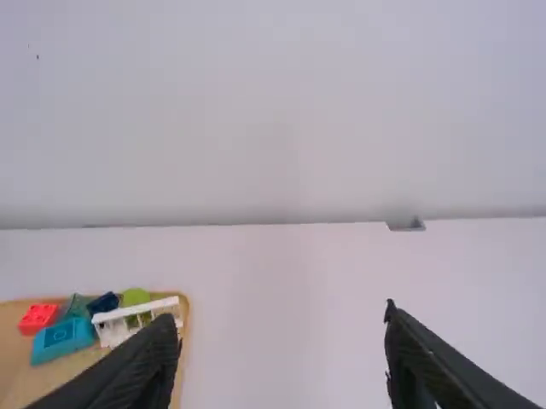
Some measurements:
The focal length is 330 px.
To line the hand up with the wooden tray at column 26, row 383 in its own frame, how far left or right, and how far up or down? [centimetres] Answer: left 27.4 and down 25.3
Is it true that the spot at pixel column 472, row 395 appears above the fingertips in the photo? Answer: no
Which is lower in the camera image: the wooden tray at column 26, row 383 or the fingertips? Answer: the wooden tray at column 26, row 383
